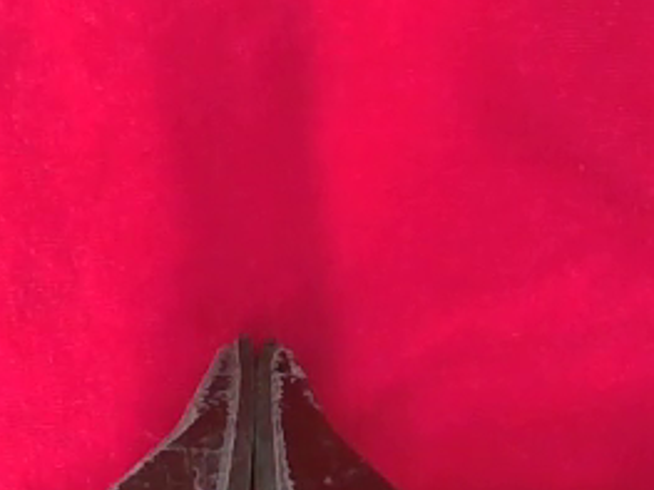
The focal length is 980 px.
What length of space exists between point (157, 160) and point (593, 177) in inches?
2.62

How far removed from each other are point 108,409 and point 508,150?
7.3 centimetres

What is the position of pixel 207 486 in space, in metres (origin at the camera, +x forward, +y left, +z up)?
(0.091, 0.011, -0.023)

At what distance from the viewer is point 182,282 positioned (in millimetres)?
148

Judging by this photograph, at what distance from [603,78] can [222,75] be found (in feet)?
0.188

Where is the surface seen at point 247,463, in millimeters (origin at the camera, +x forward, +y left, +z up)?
(99, 8, -22)

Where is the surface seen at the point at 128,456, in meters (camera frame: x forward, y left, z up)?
(0.151, 0.031, -0.033)

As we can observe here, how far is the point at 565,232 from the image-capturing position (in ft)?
0.506

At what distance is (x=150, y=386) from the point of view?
151mm

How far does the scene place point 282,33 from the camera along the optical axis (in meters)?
0.142

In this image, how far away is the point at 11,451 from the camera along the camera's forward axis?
0.480 feet

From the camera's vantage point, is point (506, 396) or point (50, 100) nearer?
point (50, 100)

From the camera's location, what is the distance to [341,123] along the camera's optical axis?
5.79 inches

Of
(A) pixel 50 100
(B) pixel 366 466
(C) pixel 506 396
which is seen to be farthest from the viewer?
(C) pixel 506 396

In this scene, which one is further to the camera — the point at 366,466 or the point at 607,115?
the point at 607,115

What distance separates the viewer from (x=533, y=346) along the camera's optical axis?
158 mm

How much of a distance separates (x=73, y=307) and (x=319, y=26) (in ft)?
0.183

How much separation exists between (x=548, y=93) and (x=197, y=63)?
53 mm

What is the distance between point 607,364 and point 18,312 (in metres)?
0.093

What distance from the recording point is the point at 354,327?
0.154 meters

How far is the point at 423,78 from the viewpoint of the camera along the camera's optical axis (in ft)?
0.481

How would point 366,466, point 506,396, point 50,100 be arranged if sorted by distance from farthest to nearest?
point 506,396 → point 50,100 → point 366,466
